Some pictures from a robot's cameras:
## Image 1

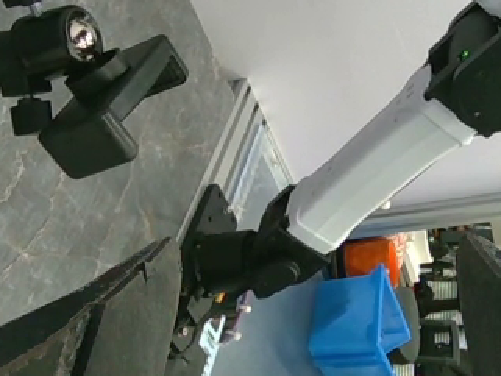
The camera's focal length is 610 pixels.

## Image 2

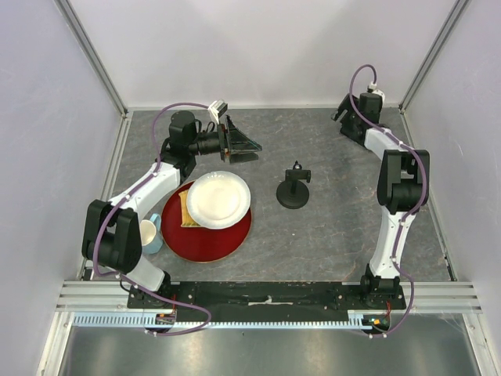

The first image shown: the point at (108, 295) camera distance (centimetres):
11
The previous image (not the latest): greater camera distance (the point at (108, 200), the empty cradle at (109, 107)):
point at (108, 200)
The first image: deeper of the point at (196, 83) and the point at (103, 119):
point at (196, 83)
